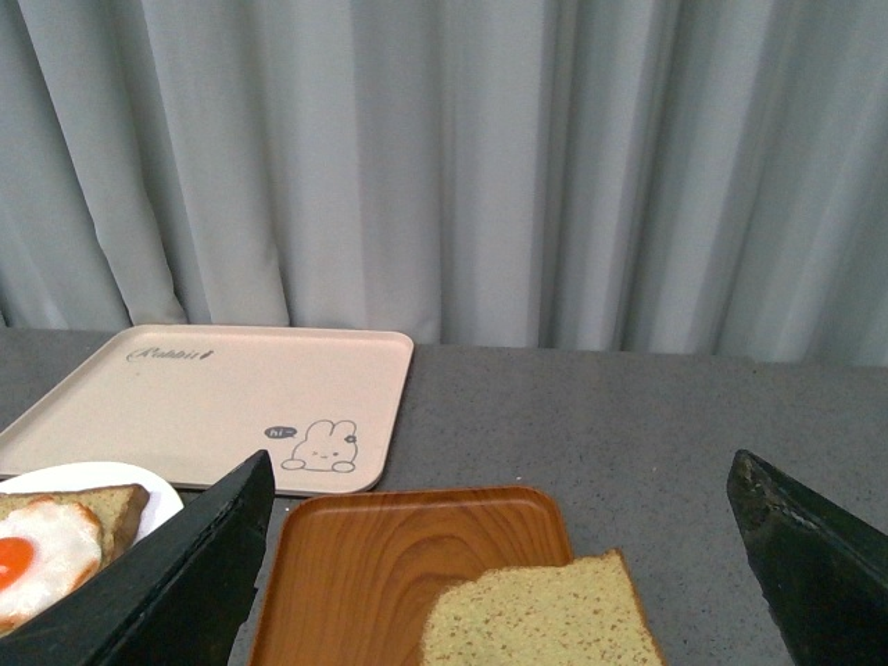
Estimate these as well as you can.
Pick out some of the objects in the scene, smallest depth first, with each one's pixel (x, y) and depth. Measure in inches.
1. bread slice: [586, 611]; 13.3 in
2. fried egg: [49, 548]; 14.5 in
3. bread slice: [118, 509]; 15.6 in
4. brown wooden tray: [355, 580]; 15.7 in
5. white plate: [164, 501]; 16.6 in
6. gray curtain: [636, 175]; 22.8 in

